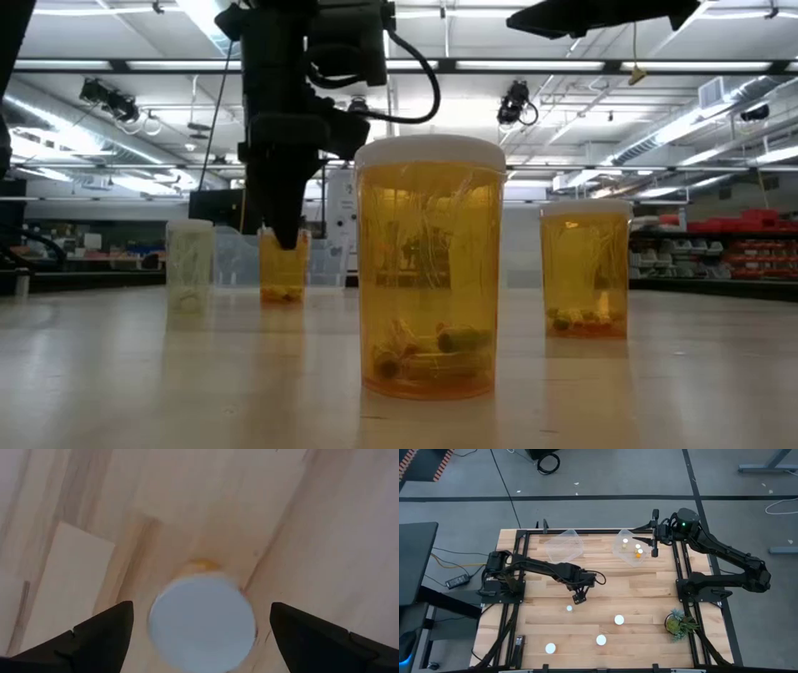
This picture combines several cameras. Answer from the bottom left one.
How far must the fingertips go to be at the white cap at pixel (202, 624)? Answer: 15 millimetres.
